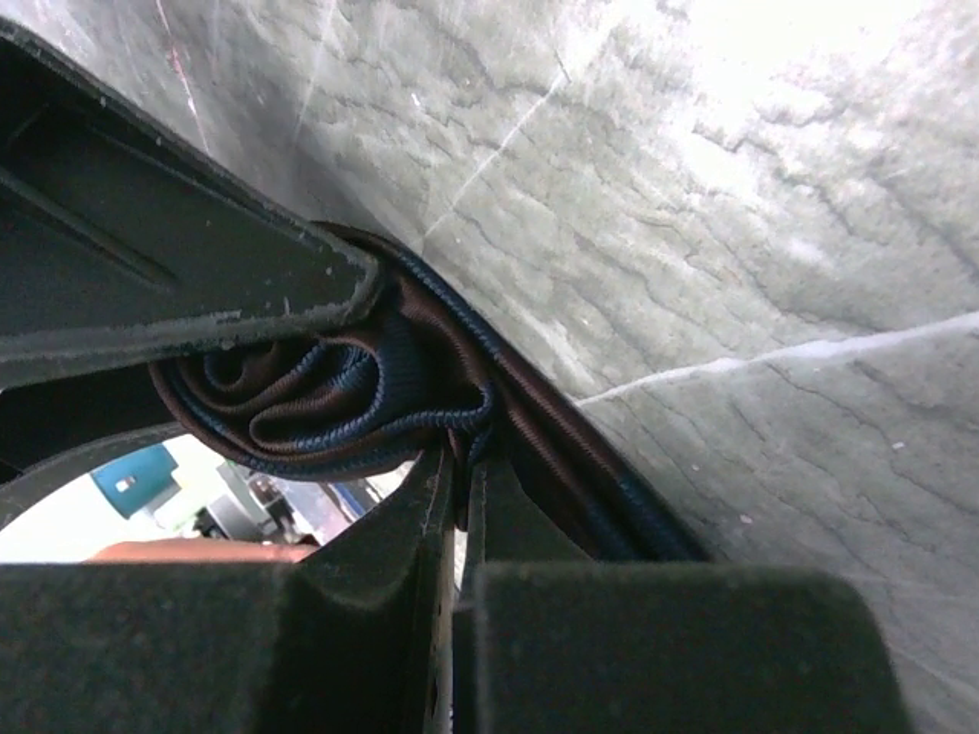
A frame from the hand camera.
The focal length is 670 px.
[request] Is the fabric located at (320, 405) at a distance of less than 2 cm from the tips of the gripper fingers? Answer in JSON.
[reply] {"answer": false}
